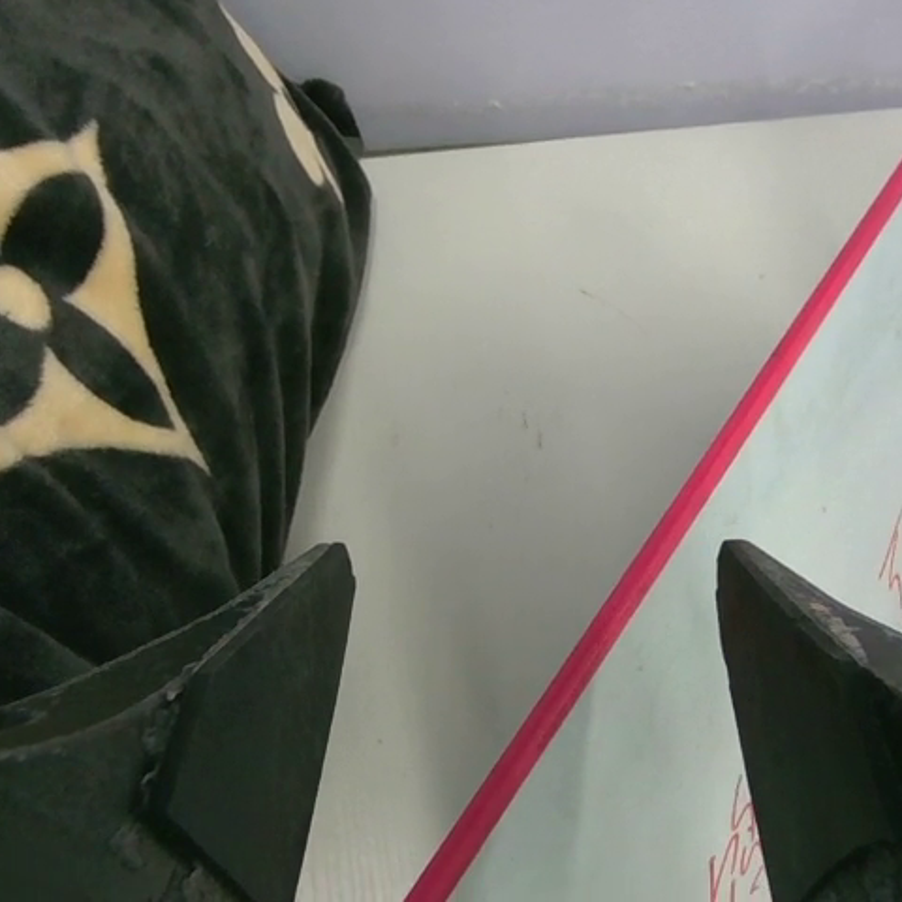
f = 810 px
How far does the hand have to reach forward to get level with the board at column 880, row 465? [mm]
92 mm
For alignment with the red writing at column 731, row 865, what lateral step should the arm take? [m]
0.059 m to the right
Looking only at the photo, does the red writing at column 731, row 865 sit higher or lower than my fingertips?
lower
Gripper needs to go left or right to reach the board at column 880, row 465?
right
